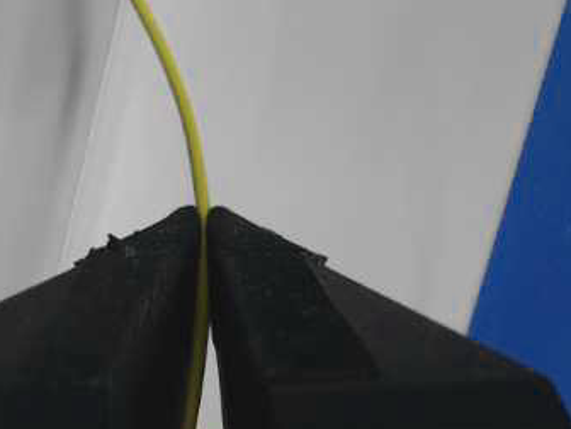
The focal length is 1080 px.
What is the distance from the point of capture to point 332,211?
235mm

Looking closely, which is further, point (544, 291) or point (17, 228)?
point (544, 291)

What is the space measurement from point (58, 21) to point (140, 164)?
0.044 metres

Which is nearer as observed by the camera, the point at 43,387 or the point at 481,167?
the point at 43,387

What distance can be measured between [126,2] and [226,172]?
0.047 metres

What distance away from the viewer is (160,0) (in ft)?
0.720

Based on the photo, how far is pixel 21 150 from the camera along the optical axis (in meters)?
0.197

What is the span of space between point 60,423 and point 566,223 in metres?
0.193

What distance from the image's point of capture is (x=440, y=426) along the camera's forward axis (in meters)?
0.073

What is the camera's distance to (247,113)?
0.746ft

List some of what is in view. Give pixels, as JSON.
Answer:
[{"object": "solder", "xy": [172, 84]}]

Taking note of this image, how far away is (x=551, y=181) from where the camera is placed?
243mm

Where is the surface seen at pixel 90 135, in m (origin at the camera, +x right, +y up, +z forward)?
(-0.036, 0.015, 0.200)

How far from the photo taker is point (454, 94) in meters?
0.234

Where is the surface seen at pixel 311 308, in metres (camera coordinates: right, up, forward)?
(0.003, -0.009, 0.105)

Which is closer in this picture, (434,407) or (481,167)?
(434,407)

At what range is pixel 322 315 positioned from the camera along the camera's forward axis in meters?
0.102

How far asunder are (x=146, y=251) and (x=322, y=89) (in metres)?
0.108
